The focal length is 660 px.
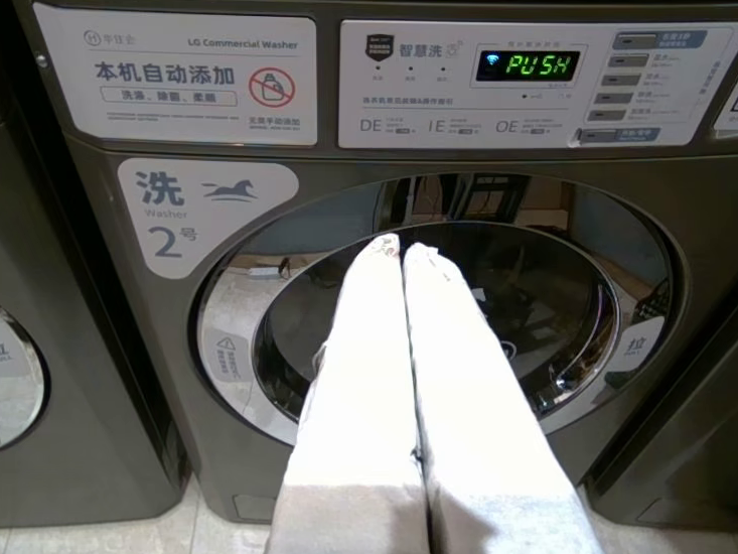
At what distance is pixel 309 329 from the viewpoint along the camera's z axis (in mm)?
725

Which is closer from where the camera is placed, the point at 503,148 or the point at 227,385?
the point at 503,148

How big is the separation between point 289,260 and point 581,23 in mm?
321

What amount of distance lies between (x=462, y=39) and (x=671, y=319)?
17.79 inches

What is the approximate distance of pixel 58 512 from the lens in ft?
3.545

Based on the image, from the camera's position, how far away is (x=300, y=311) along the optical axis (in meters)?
0.701

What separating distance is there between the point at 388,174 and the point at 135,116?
200mm

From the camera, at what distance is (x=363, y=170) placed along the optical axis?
538mm

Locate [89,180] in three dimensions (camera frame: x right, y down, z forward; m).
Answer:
(-0.241, -0.083, 0.562)

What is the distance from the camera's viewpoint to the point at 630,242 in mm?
638

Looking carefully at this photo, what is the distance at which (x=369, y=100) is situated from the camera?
486 mm

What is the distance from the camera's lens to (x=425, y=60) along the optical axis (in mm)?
464

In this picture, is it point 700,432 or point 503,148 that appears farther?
point 700,432

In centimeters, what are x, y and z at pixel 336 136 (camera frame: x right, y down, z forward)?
(-2.5, -10.8, 51.1)

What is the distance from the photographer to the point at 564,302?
2.343ft

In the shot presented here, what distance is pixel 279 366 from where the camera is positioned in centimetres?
77.6

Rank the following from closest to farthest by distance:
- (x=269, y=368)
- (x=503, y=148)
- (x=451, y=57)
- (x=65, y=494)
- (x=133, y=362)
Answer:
(x=451, y=57) → (x=503, y=148) → (x=269, y=368) → (x=133, y=362) → (x=65, y=494)

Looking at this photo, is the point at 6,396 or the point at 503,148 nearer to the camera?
the point at 503,148

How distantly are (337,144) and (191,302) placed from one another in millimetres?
256

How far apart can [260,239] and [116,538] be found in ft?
2.661

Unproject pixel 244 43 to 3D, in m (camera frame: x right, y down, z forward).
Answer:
(-0.085, -0.157, 0.449)

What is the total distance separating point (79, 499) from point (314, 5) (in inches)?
36.66

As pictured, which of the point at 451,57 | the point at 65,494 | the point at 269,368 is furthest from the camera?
the point at 65,494
